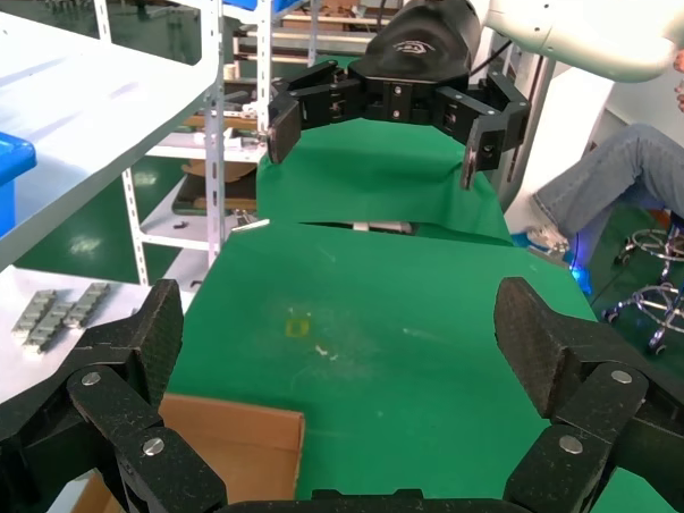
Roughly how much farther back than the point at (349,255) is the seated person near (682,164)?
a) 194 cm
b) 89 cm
b) 89 cm

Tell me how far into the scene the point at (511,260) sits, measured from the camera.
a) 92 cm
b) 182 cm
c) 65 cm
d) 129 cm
a) 92 cm

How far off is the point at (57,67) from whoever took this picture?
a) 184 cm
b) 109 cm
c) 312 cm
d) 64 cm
d) 64 cm

